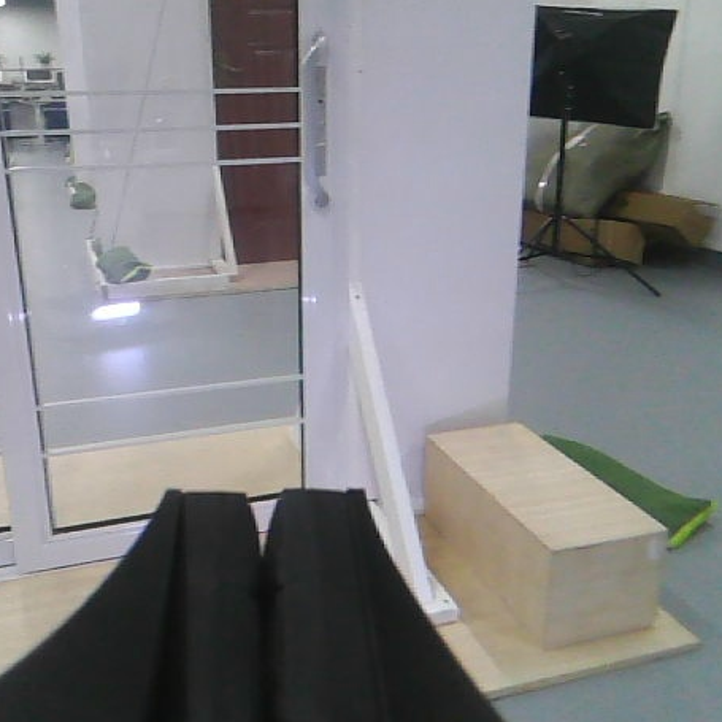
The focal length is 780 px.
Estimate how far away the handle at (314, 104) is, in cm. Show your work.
Actual size ≈ 31.8 cm
Edge pixels: (314, 34), (316, 207)
Size in the image = sqrt((316 - 314)^2 + (207 - 34)^2) = 173 px
Distance from the camera = focal length * actual size / size in the image = 780 * 31.8 / 173 = 143.4 cm
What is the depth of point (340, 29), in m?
1.49
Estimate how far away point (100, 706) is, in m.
0.07
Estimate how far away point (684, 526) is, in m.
1.73
